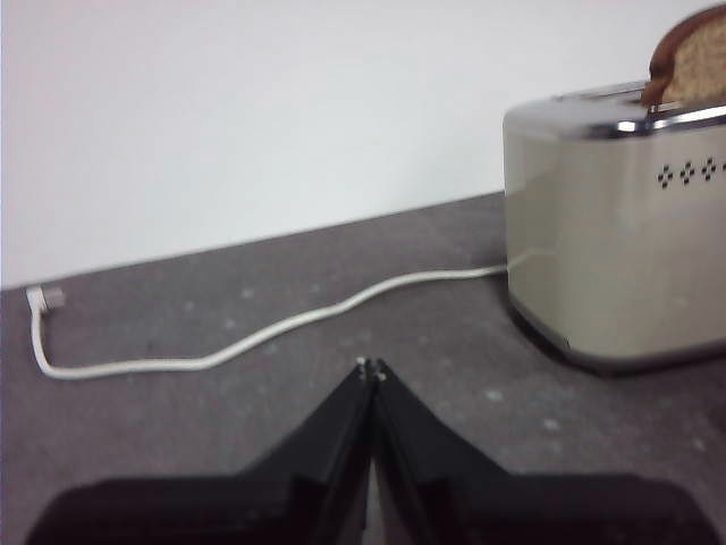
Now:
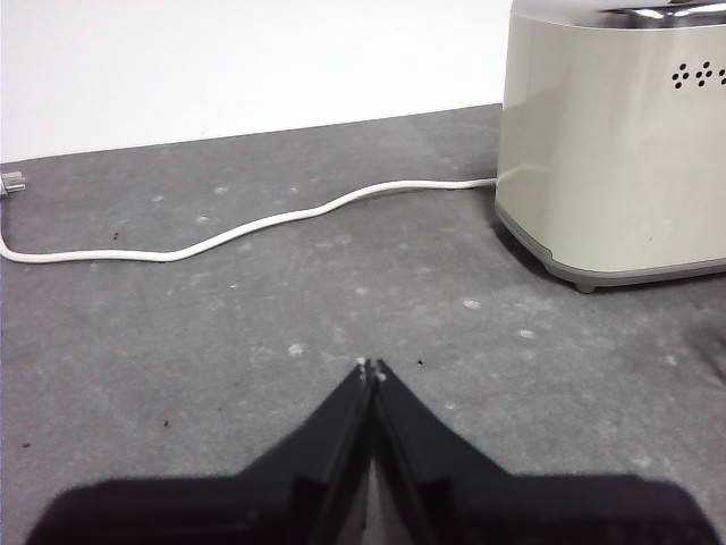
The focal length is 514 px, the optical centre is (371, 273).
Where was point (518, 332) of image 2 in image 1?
[544, 423]
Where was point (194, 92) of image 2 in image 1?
[220, 203]
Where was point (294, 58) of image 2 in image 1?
[310, 166]
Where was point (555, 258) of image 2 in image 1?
[572, 344]
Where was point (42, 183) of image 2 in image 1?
[80, 299]
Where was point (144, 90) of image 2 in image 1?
[174, 205]
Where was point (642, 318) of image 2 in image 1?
[666, 402]
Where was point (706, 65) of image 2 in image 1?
[687, 165]
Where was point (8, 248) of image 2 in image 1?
[50, 364]
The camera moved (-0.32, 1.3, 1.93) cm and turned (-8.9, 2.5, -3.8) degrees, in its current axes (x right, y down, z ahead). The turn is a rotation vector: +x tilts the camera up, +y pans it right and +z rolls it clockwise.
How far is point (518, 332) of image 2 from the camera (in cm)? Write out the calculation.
In image 1: (544, 423)
Lens distortion: small
With the camera's turn undone = (544, 423) rotated by (8.9, -2.5, 3.8) degrees = (507, 348)
Parallax in y = 348 - 332 = 16 px
Pixels from centre = 348 - 273 = 75 px
Depth = (focal length · move down - pixels from centre · move ahead) / parallax = (514 · 1.3 - 75 · 1.93) / 16 = (668.2 - 144.75) / 16 = 523.45 / 16 = 32.7 cm
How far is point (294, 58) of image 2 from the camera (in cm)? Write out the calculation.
In image 1: (310, 166)
Lens distortion: small
With the camera's turn undone = (310, 166) rotated by (8.9, -2.5, 3.8) degrees = (294, 73)
Parallax in y = 73 - 58 = 15 px
Pixels from centre = 73 - 273 = -200 px
Depth = (focal length · move down - pixels from centre · move ahead) / parallax = (514 · 1.3 - (-200) · 1.93) / 15 = (668.2 - (-386)) / 15 = 1054.2 / 15 = 70.3 cm
